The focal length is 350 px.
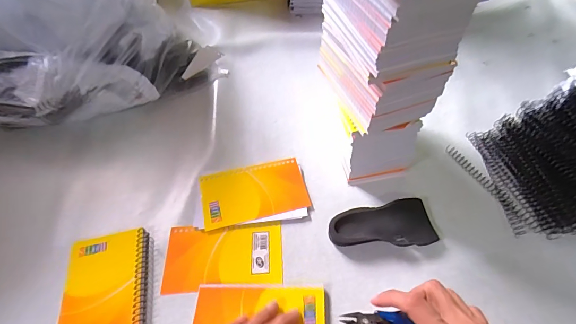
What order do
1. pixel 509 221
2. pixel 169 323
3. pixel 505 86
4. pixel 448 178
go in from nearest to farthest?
pixel 169 323
pixel 509 221
pixel 448 178
pixel 505 86

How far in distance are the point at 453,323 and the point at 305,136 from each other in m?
0.313

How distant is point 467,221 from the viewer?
397 millimetres

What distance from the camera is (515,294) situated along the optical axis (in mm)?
345

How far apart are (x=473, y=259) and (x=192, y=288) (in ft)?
0.998

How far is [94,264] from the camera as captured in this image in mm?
393

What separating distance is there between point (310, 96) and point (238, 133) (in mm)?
129

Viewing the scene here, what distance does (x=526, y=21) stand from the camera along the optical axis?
639mm

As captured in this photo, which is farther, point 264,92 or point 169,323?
point 264,92

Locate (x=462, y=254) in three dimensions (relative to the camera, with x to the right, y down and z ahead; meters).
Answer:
(0.192, 0.102, 0.375)

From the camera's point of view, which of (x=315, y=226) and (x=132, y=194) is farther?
(x=132, y=194)

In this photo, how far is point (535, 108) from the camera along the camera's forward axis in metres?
0.444

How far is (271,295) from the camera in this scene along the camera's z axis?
1.165 feet

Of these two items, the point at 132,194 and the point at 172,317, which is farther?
the point at 132,194

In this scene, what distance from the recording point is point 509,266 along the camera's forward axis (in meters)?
0.359

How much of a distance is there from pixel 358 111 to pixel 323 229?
142 mm

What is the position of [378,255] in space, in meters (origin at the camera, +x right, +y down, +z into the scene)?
(0.100, 0.103, 0.379)

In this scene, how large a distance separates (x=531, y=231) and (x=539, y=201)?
43 millimetres

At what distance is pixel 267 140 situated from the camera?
0.515m

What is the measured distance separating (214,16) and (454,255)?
620 mm

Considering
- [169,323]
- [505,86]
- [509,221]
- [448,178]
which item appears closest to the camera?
[169,323]

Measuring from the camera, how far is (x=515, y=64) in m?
0.579

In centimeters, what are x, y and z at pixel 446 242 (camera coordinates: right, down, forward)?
(18.0, 9.1, 38.6)
